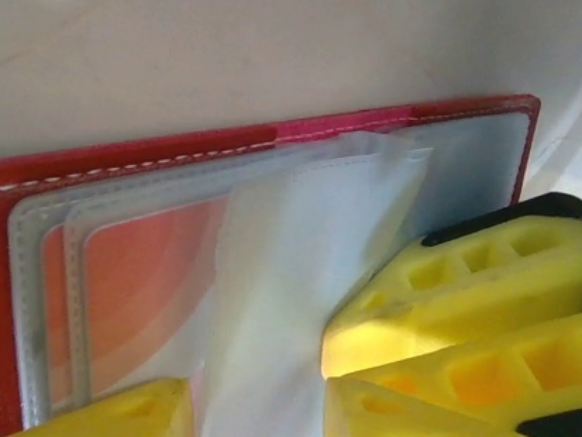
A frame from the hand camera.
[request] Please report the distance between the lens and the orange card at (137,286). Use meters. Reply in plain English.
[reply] I'd estimate 0.08 meters.
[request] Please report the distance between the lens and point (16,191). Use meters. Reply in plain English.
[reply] I'd estimate 0.07 meters.
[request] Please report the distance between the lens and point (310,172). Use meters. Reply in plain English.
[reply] I'd estimate 0.10 meters.
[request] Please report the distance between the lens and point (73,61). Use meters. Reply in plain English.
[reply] I'd estimate 0.07 meters.
